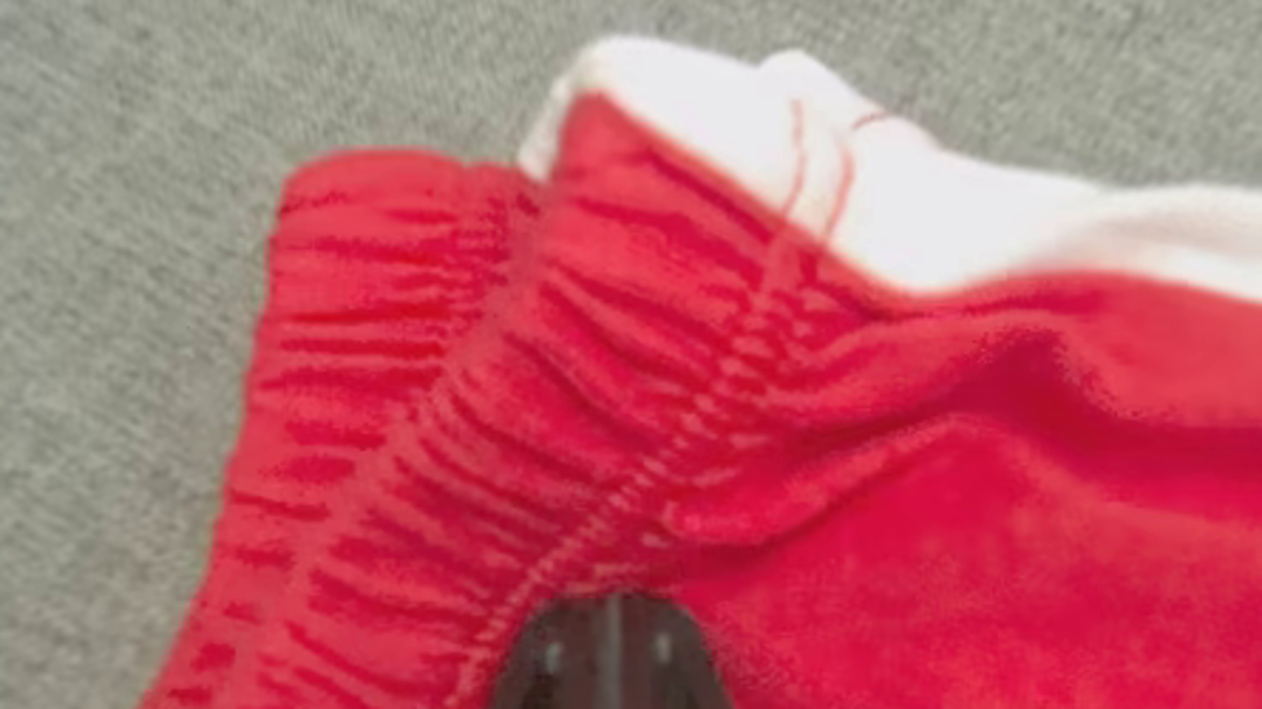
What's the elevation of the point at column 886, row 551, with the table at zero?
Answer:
Its height is 0.0 cm.
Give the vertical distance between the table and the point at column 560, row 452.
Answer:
It's 1.5 cm up.
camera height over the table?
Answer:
It's 11.5 cm up.
